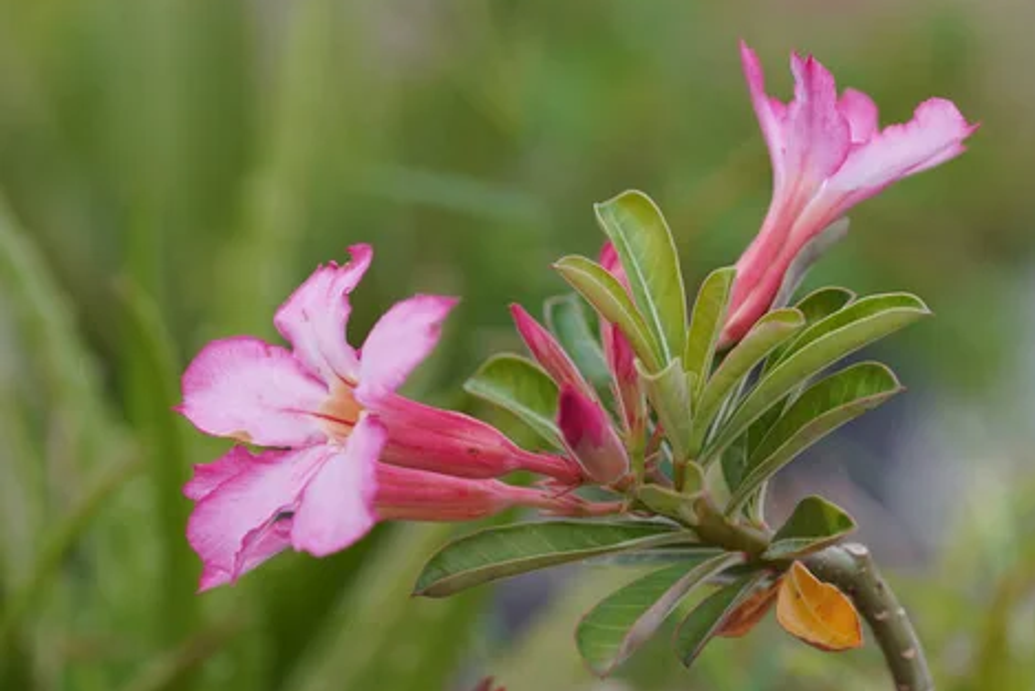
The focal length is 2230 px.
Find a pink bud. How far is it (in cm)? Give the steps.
Pixel: (590, 438)
Opposite edges: (561, 387), (616, 480)
Size in pixels = sqrt((616 - 561)^2 + (480 - 387)^2) = 108 px
Real size ≈ 1.7 cm
Depth = focal length * real size / size in pixels = 2230 * 1.7 / 108 = 35.1 cm
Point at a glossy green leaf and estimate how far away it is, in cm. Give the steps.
Pixel: (535, 550)
Opposite edges: (420, 575), (687, 533)
Size in pixels = sqrt((687 - 420)^2 + (575 - 533)^2) = 270 px
Real size ≈ 4.5 cm
Depth = focal length * real size / size in pixels = 2230 * 4.5 / 270 = 37.2 cm
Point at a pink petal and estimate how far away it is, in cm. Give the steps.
Pixel: (899, 153)
Opposite edges: (824, 199), (961, 115)
Size in pixels = sqrt((961 - 824)^2 + (199 - 115)^2) = 161 px
Real size ≈ 2.7 cm
Depth = focal length * real size / size in pixels = 2230 * 2.7 / 161 = 37.4 cm
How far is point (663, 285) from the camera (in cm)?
38.6
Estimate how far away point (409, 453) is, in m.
0.354
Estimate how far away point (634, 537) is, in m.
0.373
